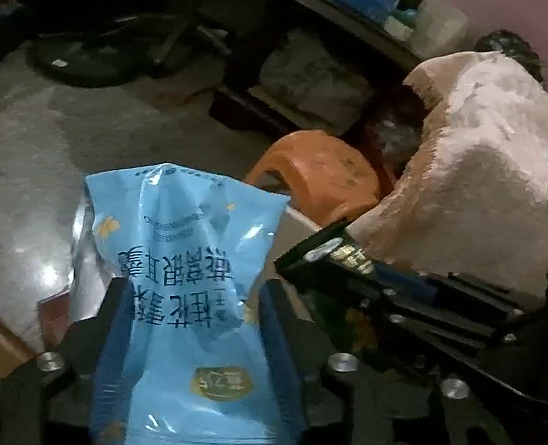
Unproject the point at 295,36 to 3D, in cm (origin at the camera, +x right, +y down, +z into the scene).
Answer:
(6.9, -45.3, 87.9)

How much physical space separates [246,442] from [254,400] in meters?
0.013

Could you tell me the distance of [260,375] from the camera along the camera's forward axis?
0.106 meters

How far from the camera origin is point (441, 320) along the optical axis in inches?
5.82

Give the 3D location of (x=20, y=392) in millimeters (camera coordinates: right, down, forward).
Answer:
(-48, 35, 59)

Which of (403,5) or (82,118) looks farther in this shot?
(82,118)

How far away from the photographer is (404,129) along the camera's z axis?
3.141ft

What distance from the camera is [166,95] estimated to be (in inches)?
40.50

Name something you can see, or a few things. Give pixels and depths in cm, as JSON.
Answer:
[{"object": "light blue snack bag", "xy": [188, 328], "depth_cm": 11.7}]

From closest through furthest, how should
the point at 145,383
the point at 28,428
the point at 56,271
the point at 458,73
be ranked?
the point at 28,428 → the point at 145,383 → the point at 56,271 → the point at 458,73

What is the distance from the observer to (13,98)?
2.554 ft

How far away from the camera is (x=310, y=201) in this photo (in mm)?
726

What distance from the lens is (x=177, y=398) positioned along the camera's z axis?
0.101 m

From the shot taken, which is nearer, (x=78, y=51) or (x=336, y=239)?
(x=336, y=239)

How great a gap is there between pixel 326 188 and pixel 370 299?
0.580 metres

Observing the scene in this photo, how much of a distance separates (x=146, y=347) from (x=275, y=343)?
42 mm

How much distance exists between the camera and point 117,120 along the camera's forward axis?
888 mm

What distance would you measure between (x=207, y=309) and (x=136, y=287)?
27 mm
